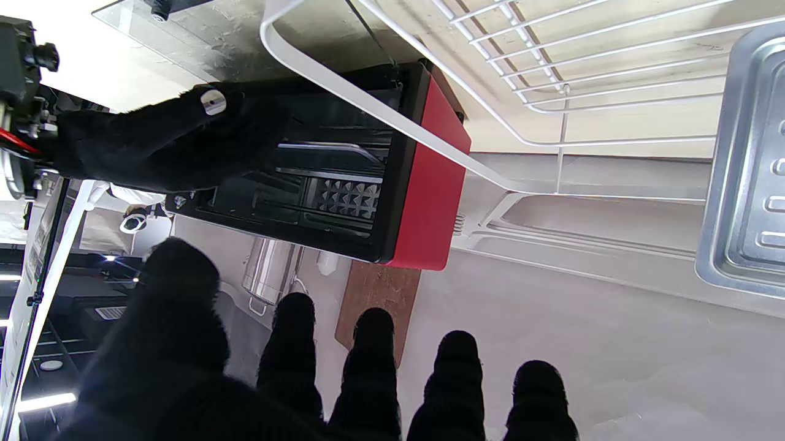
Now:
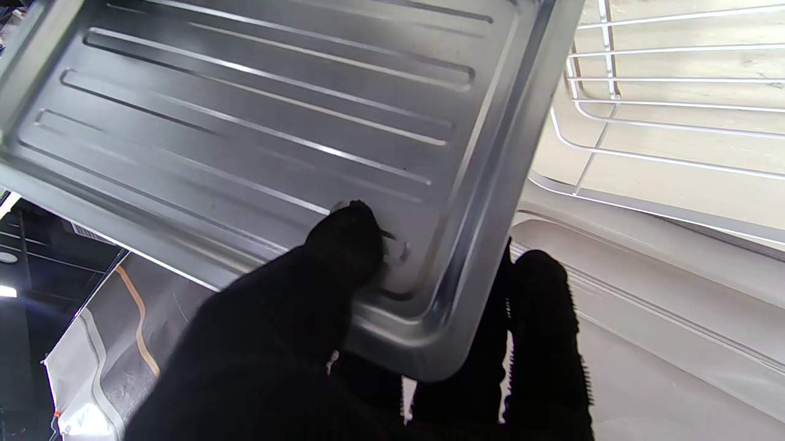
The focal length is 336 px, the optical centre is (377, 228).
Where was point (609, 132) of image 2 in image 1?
[570, 121]
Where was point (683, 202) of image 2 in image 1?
[661, 154]
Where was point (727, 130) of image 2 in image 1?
[681, 100]
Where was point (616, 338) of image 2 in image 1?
[638, 294]
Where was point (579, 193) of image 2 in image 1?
[559, 192]
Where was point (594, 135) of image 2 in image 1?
[556, 128]
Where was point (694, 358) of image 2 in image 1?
[716, 292]
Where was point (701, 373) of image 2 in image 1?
[727, 304]
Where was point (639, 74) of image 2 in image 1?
[579, 75]
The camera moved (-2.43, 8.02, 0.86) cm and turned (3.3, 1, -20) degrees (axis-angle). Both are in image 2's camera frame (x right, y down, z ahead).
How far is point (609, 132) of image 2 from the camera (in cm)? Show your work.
Match in image 1: (570, 121)
Lens distortion: small
With the camera's turn undone = (570, 121) rotated by (-3.3, -1, 20) degrees = (581, 212)
Parallax in y = 212 − 132 = 80 px
Pixels from centre = 212 − 228 = -16 px
Depth = (focal length × move down − pixels from centre × move ahead) ÷ parallax = (336 × 8.02 − (-16) × 0.86) ÷ 80 = (2694.72 − (-13.76)) ÷ 80 = 2708.48 ÷ 80 = 33.9 cm
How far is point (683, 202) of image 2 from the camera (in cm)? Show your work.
Match in image 1: (661, 154)
Lens distortion: small
With the camera's turn undone = (661, 154) rotated by (-3.3, -1, 20) degrees = (655, 273)
Parallax in y = 273 − 202 = 71 px
Pixels from centre = 273 − 228 = 45 px
Depth = (focal length × move down − pixels from centre × move ahead) ÷ parallax = (336 × 8.02 − 45 × 0.86) ÷ 71 = (2694.72 − 38.7) ÷ 71 = 2656.02 ÷ 71 = 37.4 cm
